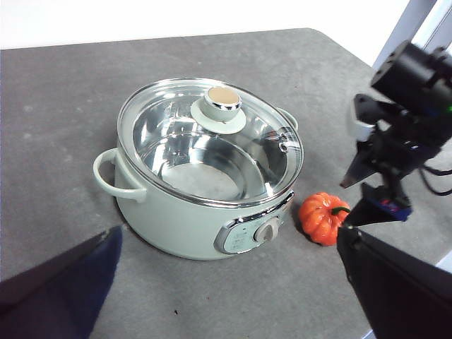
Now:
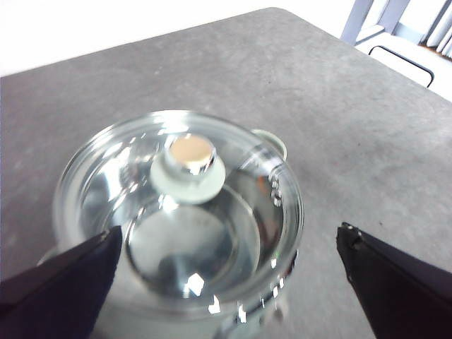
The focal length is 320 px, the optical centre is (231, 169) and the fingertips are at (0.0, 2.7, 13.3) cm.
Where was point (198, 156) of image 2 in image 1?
[227, 101]
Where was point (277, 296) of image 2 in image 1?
[270, 217]
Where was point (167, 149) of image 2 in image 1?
[207, 93]
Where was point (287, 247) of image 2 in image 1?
[284, 184]
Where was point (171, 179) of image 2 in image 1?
[206, 116]
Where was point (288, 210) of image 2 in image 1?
[290, 160]
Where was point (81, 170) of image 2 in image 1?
[142, 101]
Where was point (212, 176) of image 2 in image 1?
[234, 119]
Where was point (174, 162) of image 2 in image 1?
[210, 101]
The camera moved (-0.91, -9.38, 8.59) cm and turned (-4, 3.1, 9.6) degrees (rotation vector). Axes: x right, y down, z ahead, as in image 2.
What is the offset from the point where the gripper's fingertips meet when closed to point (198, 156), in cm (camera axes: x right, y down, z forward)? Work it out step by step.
Same point in image 1: (227, 101)
Lens distortion: small
Without the rotation = (227, 101) rotated by (4, -3.1, -9.6) degrees = (196, 80)
Shift in y = 80 - 156 = -76 px
Pixels from centre = 80 - 169 = -89 px
Depth = (focal length * move down - pixels from centre * move ahead) / shift = (320 * (-9.38) - (-89) * 8.59) / (-76) = (-3001.6 - (-764.51)) / (-76) = -2237.09 / (-76) = 29.4 cm
Right of the camera = (x - centre x) * depth / focal length = (198 - 231) * 29.4 / 320 = -3.0 cm
Down from the camera = (y - centre y) * depth / focal length = (156 - 169) * 29.4 / 320 = -1.2 cm
From the fingertips = (right, down, depth) - fingertips = (-3.0, -1.2, 29.4) - (0.0, 2.7, 13.3) = (-3.0, -3.9, 16.1) cm
If I closed now, would that point be between the fingertips? no
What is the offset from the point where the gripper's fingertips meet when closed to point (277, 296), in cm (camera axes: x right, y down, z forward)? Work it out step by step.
Same point in image 1: (270, 217)
Lens distortion: small
Without the rotation = (270, 217) rotated by (4, -3.1, -9.6) degrees = (258, 189)
Shift in y = 189 - 296 = -107 px
Pixels from centre = 189 - 169 = 20 px
Depth = (focal length * move down - pixels from centre * move ahead) / shift = (320 * (-9.38) - 20 * 8.59) / (-107) = (-3001.6 - 171.8) / (-107) = -3173.4 / (-107) = 29.7 cm
Right of the camera = (x - centre x) * depth / focal length = (277 - 231) * 29.7 / 320 = 4.3 cm
Down from the camera = (y - centre y) * depth / focal length = (296 - 169) * 29.7 / 320 = 11.8 cm
From the fingertips = (right, down, depth) - fingertips = (4.3, 11.8, 29.7) - (0.0, 2.7, 13.3) = (4.3, 9.1, 16.4) cm
If I closed now, would that point be between the fingertips? no
